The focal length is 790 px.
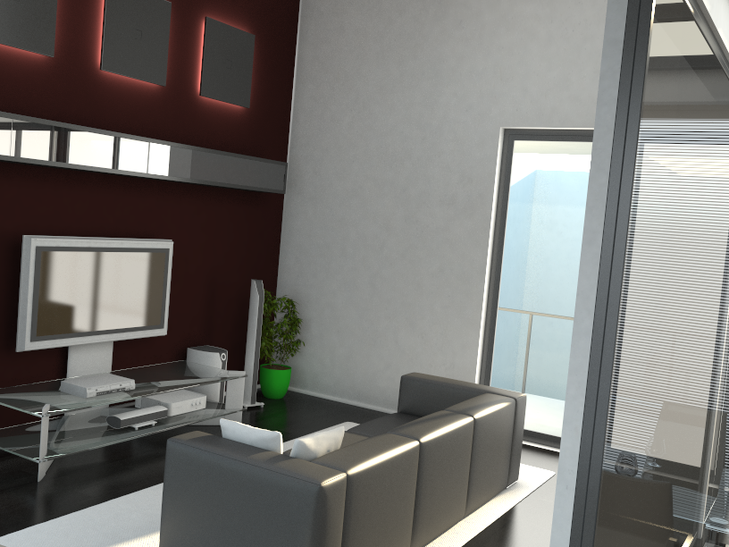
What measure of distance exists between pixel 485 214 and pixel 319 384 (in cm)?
240

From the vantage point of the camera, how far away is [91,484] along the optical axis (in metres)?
4.90

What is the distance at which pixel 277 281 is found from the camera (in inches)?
322

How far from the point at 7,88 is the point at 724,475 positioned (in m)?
4.96

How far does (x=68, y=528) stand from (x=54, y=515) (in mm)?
233

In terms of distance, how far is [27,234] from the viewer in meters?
5.50

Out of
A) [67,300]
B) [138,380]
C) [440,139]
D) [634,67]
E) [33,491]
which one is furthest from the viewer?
[440,139]

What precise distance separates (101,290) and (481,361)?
336 cm

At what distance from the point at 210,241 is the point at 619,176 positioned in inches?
219

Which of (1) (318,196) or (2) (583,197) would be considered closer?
(2) (583,197)

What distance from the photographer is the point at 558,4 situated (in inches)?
263

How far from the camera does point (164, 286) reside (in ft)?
21.2

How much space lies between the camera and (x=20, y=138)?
504cm

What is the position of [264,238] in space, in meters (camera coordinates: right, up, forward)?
(-1.00, 0.35, 7.91)

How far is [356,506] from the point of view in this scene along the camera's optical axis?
3664 mm

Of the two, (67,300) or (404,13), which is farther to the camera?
(404,13)

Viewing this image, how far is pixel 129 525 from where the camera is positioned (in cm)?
432

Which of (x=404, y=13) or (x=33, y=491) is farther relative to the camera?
(x=404, y=13)

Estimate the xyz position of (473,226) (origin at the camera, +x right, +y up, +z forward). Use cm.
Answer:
(97, 42, 709)

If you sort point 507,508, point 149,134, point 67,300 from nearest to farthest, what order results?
point 507,508 → point 67,300 → point 149,134

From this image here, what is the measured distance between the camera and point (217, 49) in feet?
22.7

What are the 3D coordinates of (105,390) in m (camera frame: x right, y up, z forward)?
(-1.80, -0.81, 5.44)

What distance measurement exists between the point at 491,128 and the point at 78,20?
3504mm
